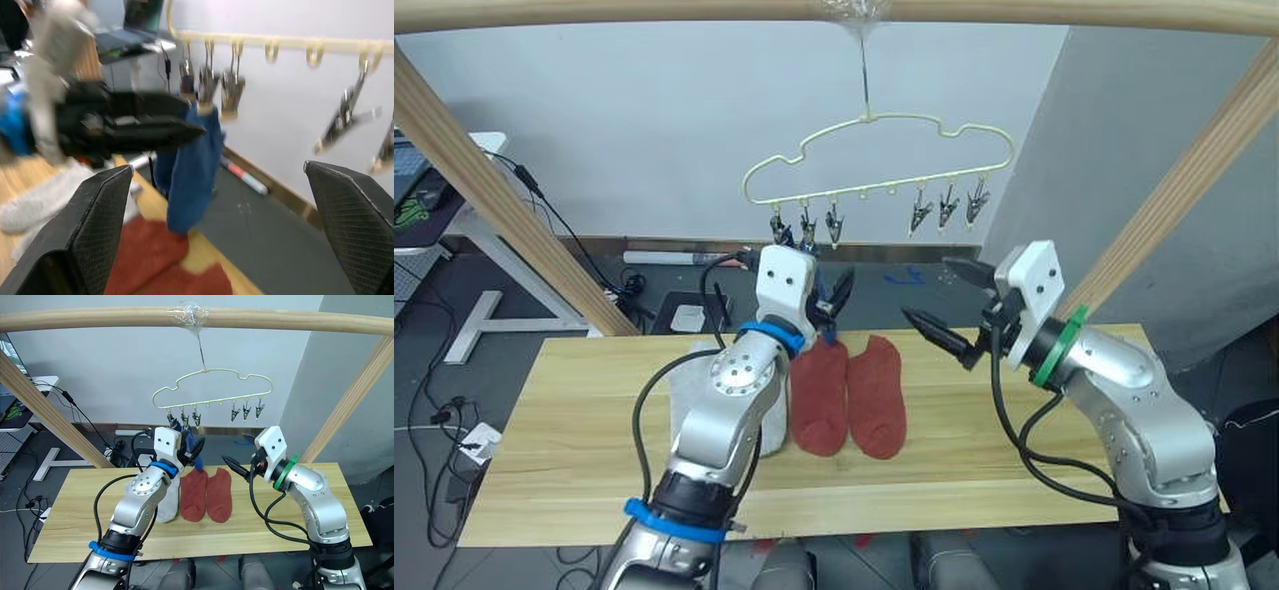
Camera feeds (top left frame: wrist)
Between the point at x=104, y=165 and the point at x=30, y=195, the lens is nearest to the point at x=104, y=165.
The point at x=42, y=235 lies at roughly 2.4 inches from the camera.
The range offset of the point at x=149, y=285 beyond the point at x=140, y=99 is 3.8 inches.
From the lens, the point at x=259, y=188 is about 46.3 inches away.
